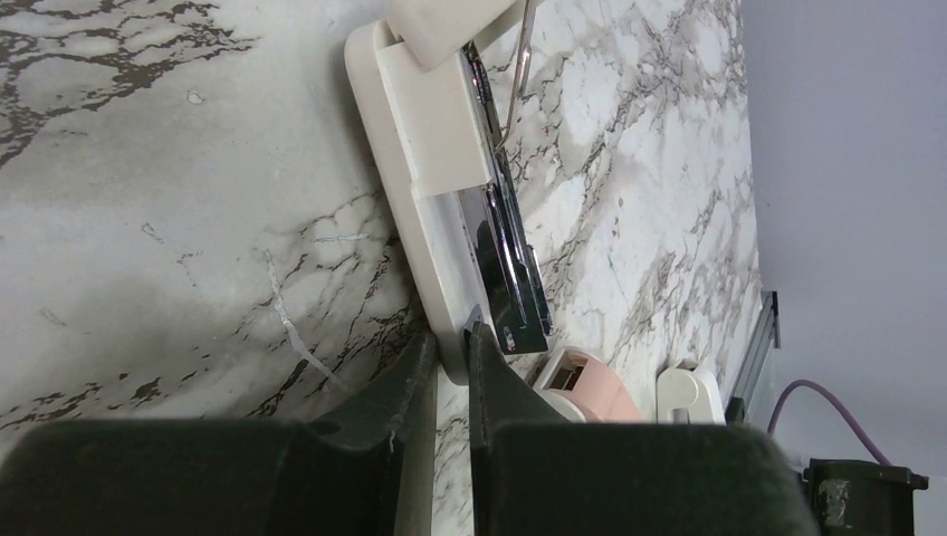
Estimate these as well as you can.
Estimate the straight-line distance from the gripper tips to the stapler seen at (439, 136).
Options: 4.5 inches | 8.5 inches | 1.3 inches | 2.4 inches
2.4 inches
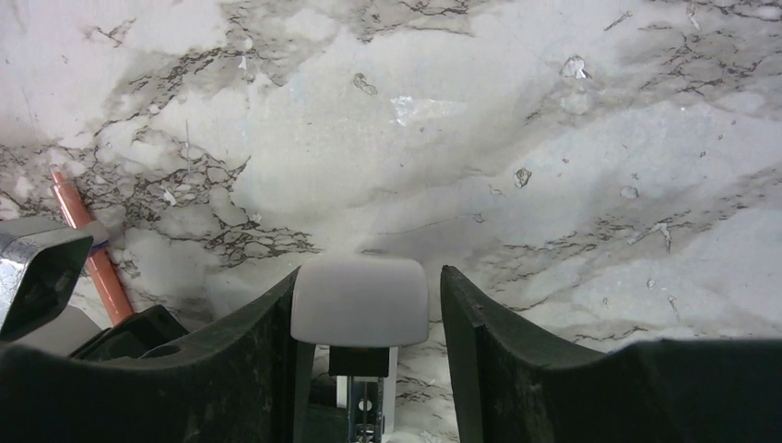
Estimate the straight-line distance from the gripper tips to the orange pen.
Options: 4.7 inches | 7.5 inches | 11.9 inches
7.5 inches
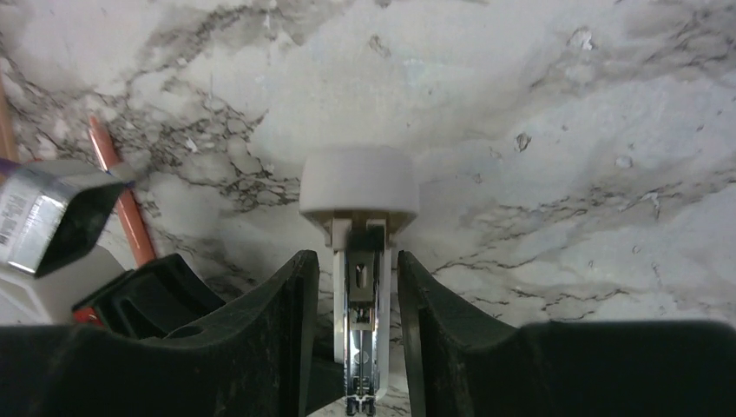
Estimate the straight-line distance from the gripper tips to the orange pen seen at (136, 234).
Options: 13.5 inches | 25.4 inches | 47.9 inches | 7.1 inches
7.1 inches
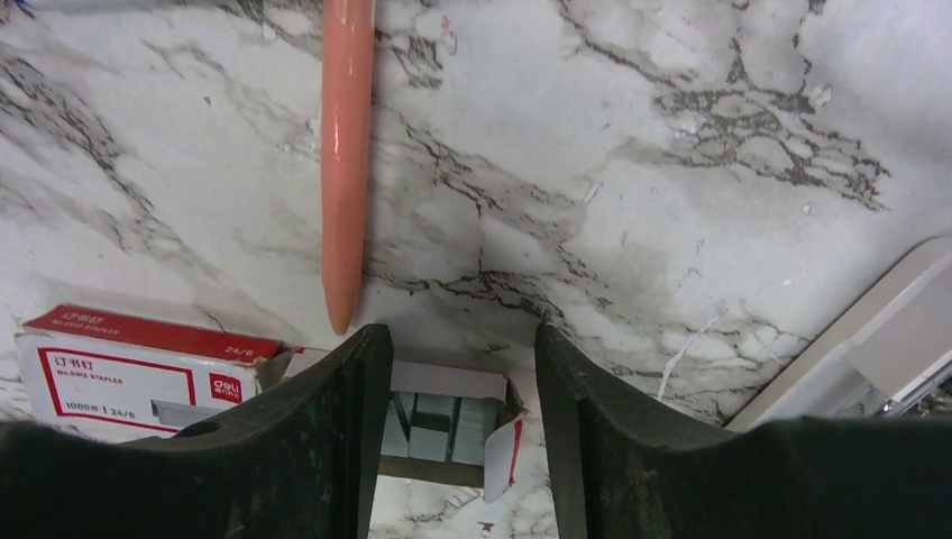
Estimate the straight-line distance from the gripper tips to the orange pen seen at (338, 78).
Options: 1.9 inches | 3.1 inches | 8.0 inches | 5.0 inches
3.1 inches
